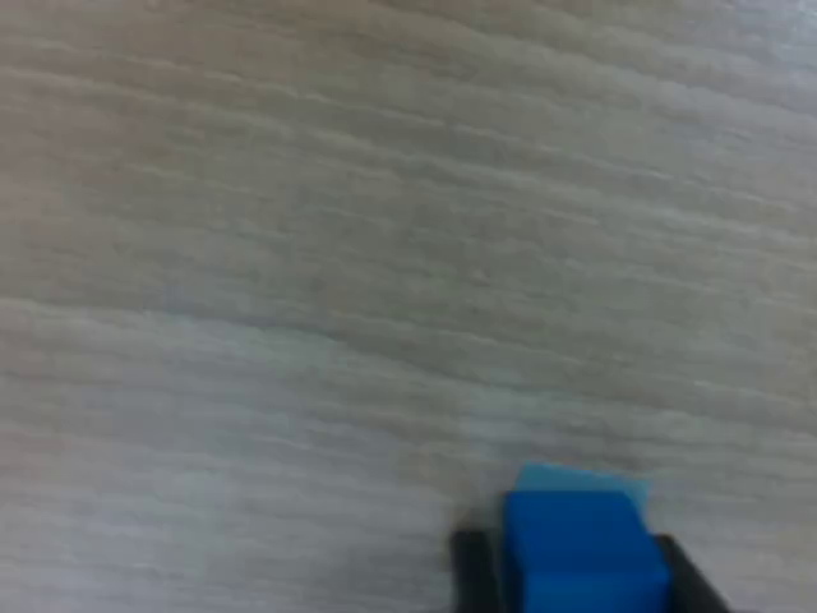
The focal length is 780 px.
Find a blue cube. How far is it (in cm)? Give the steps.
Location: (582, 554)
Edges: (504, 552), (659, 552)
Size in pixels = 659 - 504 = 155 px
Real size ~ 2.8 cm
Distance from the camera = focal length * real size / size in pixels = 780 * 2.8 / 155 = 14.1 cm
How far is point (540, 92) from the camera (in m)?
0.13
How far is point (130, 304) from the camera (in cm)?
14.4
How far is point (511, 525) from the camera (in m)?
0.15
